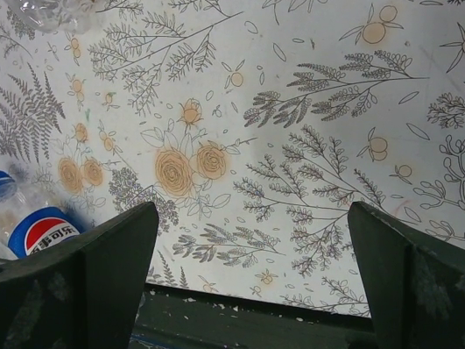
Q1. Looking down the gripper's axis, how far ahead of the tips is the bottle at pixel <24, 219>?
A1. Roughly 0.097 m

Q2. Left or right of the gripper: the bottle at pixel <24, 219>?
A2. Left

